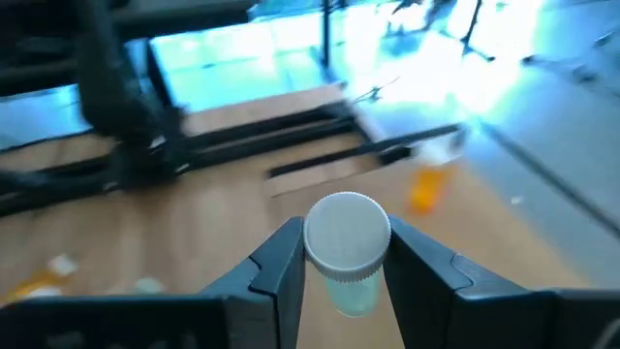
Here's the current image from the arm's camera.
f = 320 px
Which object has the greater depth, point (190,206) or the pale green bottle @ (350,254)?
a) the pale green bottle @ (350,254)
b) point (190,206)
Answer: b)
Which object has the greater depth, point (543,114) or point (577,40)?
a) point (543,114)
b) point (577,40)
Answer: b)
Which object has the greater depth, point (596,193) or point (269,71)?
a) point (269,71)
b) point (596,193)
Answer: a)
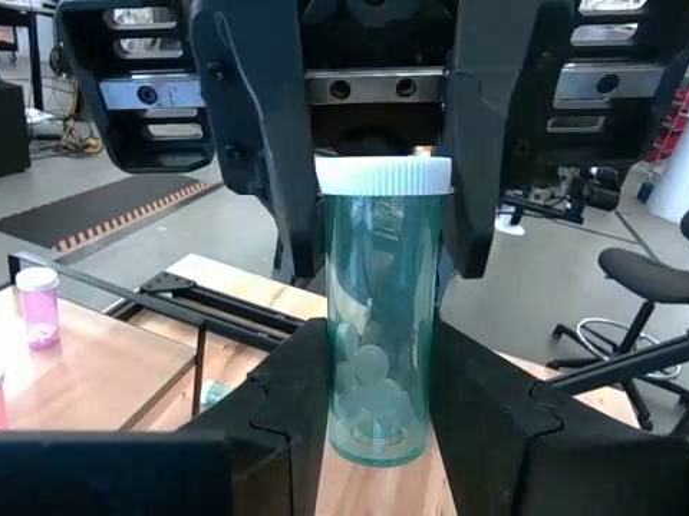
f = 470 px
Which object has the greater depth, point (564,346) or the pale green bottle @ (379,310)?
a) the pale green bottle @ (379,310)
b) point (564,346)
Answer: b)
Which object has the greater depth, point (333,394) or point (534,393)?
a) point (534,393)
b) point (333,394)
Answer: b)
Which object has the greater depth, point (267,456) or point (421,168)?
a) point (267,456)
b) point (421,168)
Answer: b)
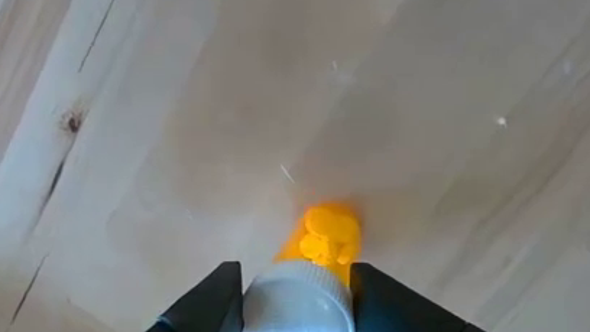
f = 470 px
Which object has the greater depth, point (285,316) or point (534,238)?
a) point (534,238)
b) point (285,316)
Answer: a)
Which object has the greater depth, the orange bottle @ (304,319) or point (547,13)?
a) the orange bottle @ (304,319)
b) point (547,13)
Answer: b)
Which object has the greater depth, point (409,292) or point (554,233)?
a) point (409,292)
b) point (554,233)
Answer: b)
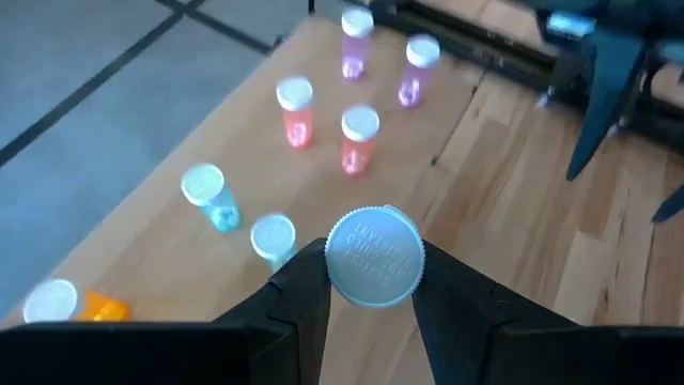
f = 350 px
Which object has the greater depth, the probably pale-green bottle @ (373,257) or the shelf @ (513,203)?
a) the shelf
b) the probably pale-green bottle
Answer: a)
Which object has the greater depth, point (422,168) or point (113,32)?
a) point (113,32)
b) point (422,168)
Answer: a)
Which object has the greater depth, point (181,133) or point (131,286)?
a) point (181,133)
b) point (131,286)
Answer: a)
